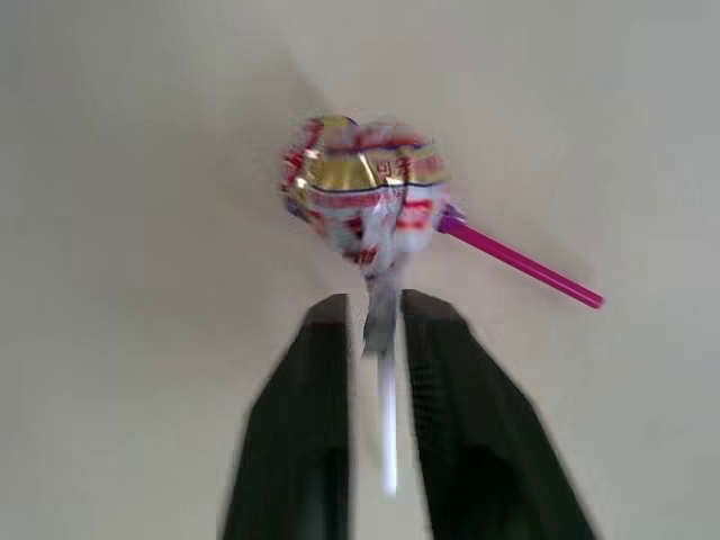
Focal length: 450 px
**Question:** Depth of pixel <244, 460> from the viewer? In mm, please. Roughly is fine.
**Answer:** ~63 mm

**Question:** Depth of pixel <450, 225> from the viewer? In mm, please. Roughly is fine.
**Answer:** ~114 mm

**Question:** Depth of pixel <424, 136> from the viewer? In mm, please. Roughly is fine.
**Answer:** ~116 mm

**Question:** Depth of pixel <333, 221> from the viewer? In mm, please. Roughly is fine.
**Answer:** ~95 mm

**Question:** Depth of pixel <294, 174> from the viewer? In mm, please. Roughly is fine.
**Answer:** ~98 mm

